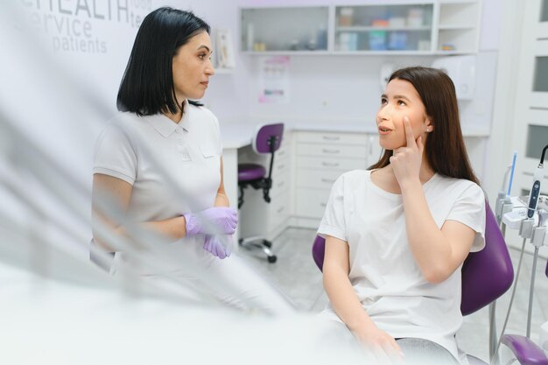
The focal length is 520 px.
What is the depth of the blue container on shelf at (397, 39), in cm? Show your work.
Opposite edges: (388, 40), (407, 40)
Physical size ≈ 15.7 cm
Size in pixels = 407 - 388 = 19 px
Depth = focal length * physical size / size in pixels = 520 * 15.7 / 19 = 429.7 cm
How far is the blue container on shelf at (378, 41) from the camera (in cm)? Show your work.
Opposite edges: (377, 30), (377, 50)
Physical size ≈ 16.5 cm
Size in pixels = 50 - 30 = 20 px
Depth = focal length * physical size / size in pixels = 520 * 16.5 / 20 = 429.0 cm
